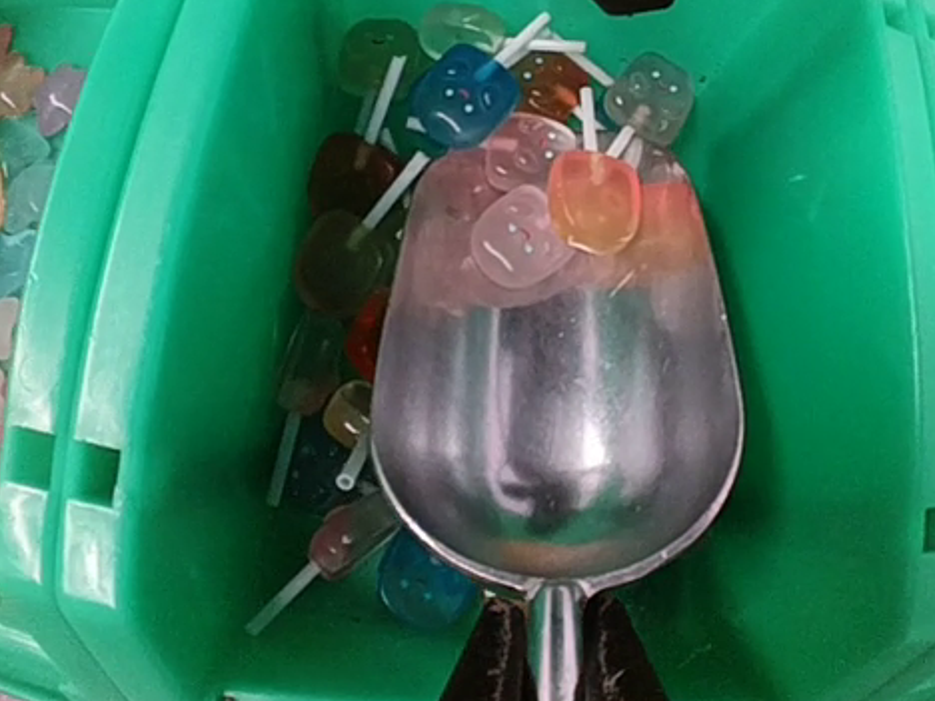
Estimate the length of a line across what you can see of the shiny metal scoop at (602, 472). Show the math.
Real size ≈ 5.3 cm
Edge pixels: (373, 456), (732, 481)
Apparent size = sqrt((732 - 373)^2 + (481 - 456)^2) = 360 px
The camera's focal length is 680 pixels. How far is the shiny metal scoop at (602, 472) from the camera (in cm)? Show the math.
Depth = focal length * real size / apparent size = 680 * 5.3 / 360 = 10.0 cm
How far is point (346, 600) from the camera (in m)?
0.125
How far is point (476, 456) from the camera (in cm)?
9.1
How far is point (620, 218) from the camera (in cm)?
11.4
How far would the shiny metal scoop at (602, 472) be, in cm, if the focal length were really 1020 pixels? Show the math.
Depth = focal length * real size / apparent size = 1020 * 5.3 / 360 = 15.0 cm
